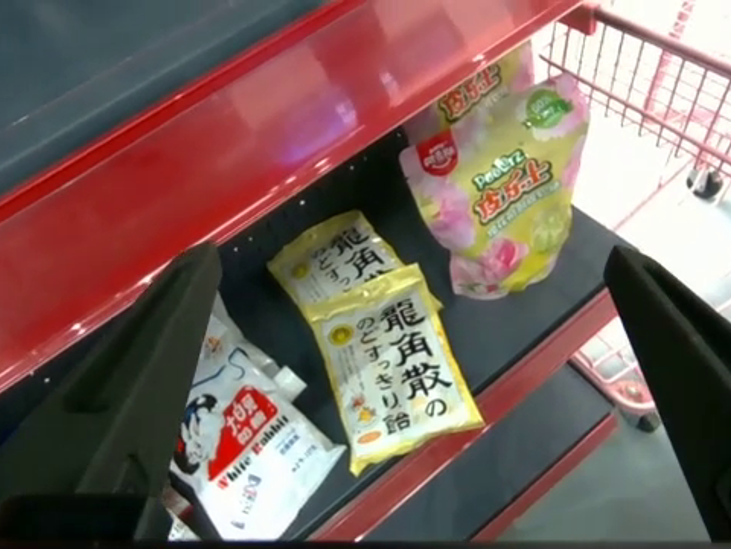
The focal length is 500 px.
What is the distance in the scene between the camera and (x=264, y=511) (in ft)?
1.511

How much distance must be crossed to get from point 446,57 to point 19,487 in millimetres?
158

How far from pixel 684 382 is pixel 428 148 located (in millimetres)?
366

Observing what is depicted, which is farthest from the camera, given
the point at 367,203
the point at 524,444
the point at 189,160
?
the point at 524,444

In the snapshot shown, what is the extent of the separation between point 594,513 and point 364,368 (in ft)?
2.087

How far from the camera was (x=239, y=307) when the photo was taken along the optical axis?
614mm

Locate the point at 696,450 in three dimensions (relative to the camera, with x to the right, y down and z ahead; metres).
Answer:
(0.061, 0.032, 0.089)

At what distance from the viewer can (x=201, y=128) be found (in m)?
0.139

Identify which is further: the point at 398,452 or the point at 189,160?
the point at 398,452

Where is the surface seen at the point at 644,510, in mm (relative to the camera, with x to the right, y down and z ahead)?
(492, 414, 857)

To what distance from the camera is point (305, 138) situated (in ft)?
0.503

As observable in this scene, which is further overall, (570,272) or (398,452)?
(570,272)

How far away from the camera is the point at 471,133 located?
17.20 inches

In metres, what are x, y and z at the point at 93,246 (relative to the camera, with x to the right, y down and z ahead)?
(-0.074, -0.008, 0.138)

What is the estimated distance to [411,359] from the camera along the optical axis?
50.3 centimetres

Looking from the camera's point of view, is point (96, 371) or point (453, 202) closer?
point (96, 371)

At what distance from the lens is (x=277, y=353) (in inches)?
22.30

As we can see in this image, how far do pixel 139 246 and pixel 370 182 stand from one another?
520 mm

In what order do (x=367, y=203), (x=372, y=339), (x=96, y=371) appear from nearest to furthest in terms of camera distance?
1. (x=96, y=371)
2. (x=372, y=339)
3. (x=367, y=203)

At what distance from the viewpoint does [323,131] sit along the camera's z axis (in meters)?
0.156

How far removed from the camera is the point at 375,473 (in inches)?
18.76

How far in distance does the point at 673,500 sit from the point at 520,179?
2.449ft
